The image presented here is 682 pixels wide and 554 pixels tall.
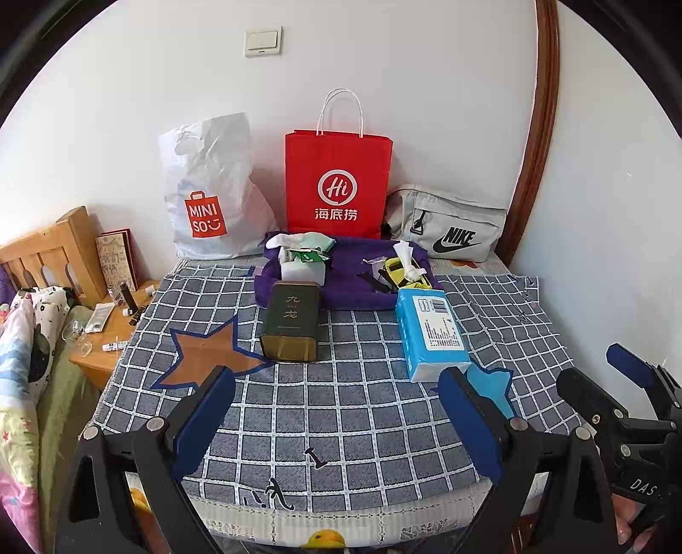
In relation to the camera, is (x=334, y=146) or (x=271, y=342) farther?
(x=334, y=146)

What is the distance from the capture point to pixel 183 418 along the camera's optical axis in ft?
0.23

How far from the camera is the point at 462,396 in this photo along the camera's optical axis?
0.288 feet

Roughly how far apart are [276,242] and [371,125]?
382 mm

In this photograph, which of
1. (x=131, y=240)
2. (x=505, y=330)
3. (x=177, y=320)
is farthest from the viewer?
(x=131, y=240)

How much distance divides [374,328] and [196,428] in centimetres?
39.5

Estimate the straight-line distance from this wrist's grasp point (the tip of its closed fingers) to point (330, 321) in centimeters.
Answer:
32.5

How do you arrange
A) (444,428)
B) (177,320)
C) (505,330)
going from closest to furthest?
(444,428) → (177,320) → (505,330)

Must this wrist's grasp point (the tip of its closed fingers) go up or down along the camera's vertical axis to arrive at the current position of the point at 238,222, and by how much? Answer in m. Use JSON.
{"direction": "up", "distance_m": 0.185}

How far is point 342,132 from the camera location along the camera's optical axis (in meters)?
0.56

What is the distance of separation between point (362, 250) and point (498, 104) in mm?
618

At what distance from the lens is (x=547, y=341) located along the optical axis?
1.438 ft

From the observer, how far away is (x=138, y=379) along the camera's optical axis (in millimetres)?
309

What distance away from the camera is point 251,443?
280 mm

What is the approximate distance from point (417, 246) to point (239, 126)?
47.7 centimetres

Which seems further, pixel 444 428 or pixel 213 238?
pixel 213 238

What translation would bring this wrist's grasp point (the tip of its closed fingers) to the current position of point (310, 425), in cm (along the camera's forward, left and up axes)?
(17.8, 3.4, -13.2)

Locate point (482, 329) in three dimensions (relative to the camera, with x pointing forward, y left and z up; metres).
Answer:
(0.455, -0.284, -0.065)

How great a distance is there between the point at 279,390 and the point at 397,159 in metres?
0.62

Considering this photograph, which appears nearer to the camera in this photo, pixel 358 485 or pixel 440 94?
pixel 358 485

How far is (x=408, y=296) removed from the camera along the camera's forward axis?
0.43m

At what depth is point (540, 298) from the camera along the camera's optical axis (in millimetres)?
645

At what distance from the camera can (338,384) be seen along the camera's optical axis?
0.36 m

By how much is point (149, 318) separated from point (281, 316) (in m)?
0.28

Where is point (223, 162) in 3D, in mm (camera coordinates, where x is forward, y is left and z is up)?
(411, 211, 249)

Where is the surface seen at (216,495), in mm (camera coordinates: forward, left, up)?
(218, 143, -236)

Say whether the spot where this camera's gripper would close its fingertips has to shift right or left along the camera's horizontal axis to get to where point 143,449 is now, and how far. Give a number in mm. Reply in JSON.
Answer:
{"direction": "left", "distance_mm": 57}
